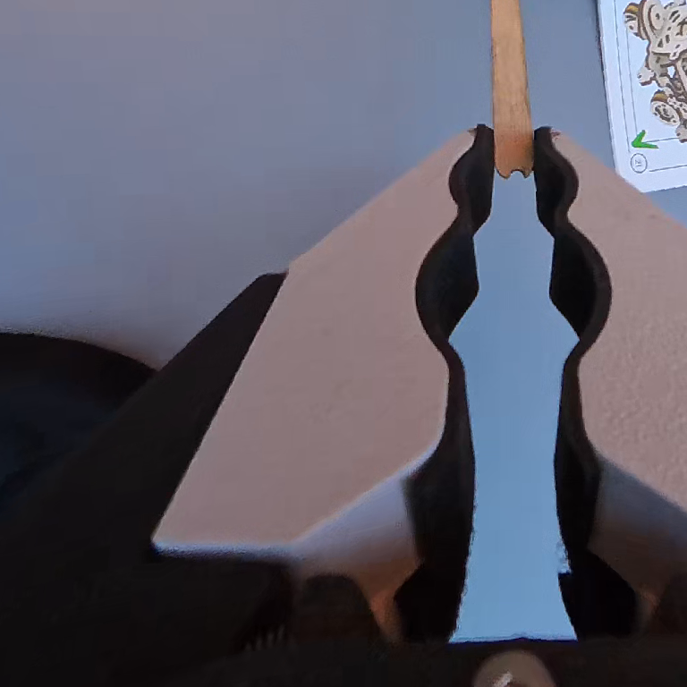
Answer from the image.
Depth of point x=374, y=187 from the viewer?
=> 19.2 centimeters.
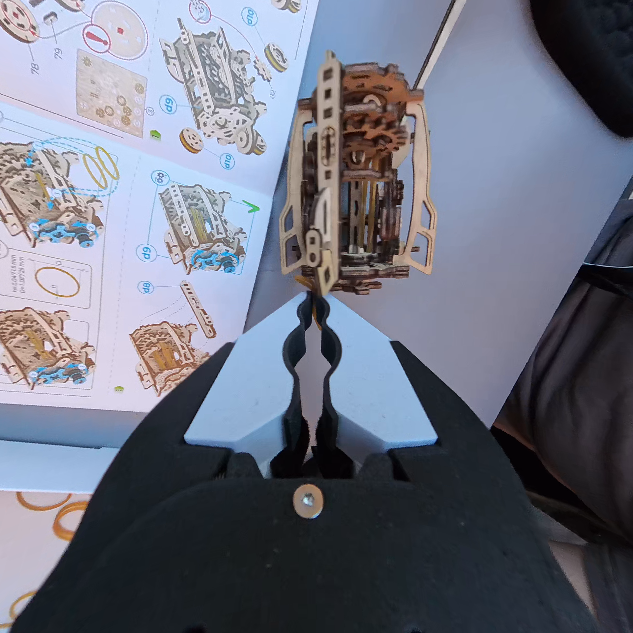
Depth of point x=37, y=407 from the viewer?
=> 15.5 centimeters.
